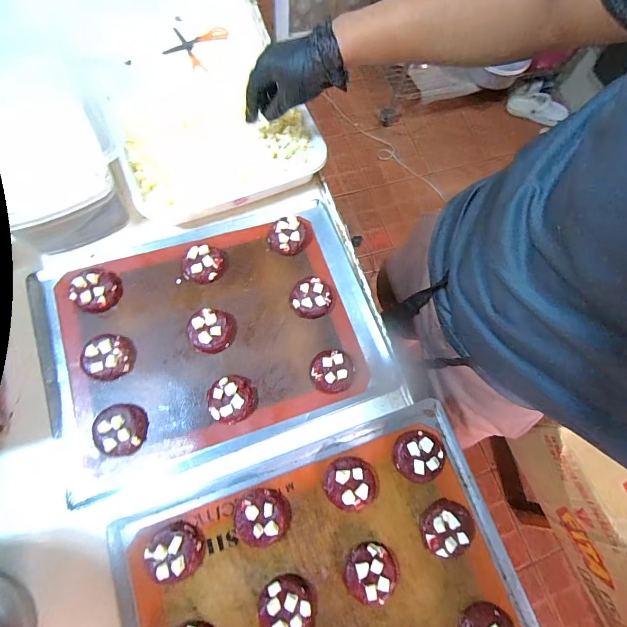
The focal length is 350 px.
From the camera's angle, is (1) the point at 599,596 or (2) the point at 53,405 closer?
(2) the point at 53,405

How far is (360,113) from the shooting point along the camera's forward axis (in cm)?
166.9

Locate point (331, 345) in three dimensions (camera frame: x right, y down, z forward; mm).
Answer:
(27, 48, 530)

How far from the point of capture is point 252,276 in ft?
1.785

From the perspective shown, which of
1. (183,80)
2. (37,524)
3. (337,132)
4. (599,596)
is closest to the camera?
(37,524)

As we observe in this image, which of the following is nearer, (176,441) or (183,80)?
(176,441)

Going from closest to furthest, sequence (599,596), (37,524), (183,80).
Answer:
(37,524)
(183,80)
(599,596)

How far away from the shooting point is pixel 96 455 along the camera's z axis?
0.459 m

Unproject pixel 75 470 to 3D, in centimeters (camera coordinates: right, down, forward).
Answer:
(-30.5, 20.1, 45.4)

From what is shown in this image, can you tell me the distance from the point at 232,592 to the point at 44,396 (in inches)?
13.94

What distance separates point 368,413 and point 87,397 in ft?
1.265

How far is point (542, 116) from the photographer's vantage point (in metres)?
1.732

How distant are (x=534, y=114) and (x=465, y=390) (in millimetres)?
1818

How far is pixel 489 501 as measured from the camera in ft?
4.012

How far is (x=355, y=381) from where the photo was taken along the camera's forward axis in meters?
0.498

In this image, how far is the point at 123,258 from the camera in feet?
1.766

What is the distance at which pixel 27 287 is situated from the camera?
518 mm

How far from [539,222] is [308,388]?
0.340 meters

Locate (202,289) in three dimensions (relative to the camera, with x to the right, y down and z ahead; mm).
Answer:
(-168, -36, 534)

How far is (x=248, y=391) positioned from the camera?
0.487 meters

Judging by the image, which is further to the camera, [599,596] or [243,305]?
[599,596]

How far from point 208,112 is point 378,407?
54.9cm

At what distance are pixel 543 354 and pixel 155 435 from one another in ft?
1.491
